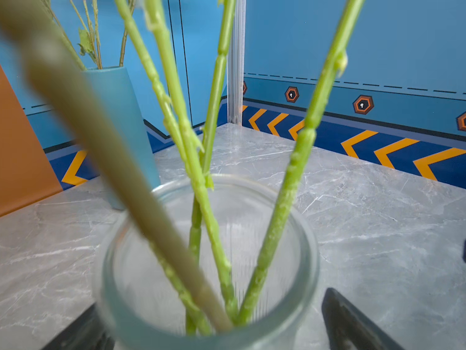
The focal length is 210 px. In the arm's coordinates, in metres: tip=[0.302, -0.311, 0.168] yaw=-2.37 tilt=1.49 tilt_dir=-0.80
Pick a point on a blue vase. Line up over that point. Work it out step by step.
Blue vase: at (109, 80)
Spot straight below the gripper: below the picture
Offset right in the picture ≈ -0.150 m
Offset up in the picture ≈ 0.260 m
Picture right, in the arm's axes = (cos(yaw), sin(yaw)) = (cos(-2.37), sin(-2.37)) = (-0.717, -0.697)
Picture up, in the arm's axes = (-sin(yaw), cos(yaw)) = (0.697, -0.717)
Move = offset right × picture right + offset up × picture up = -0.150 × (-0.717, -0.697) + 0.260 × (0.697, -0.717) = (0.289, -0.082) m
Goal = tip + move = (0.302, -0.311) + (0.289, -0.082) = (0.591, -0.393) m
Distance to move = √(0.289² + (-0.082)²) = 0.300 m
Lined up before moving (within 0.02 m)? 0.300 ≥ 0.02, so no
